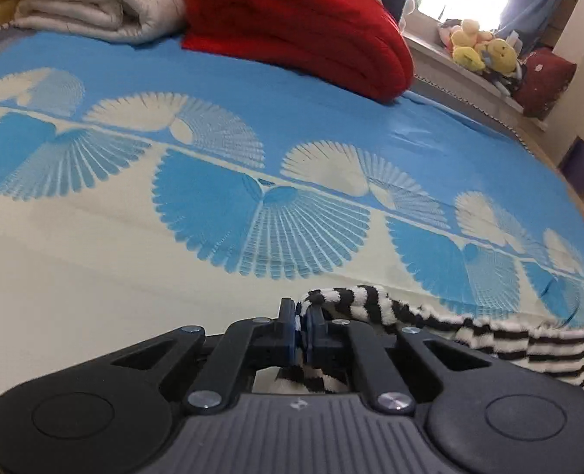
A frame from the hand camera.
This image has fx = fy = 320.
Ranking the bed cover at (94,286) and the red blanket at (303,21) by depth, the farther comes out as the red blanket.
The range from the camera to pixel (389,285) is 13.7 inches.
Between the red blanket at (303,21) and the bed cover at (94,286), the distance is 26.0 inches.
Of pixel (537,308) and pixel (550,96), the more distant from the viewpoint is pixel (550,96).
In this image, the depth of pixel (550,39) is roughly 44.6 inches.
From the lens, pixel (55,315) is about 8.2 inches away.
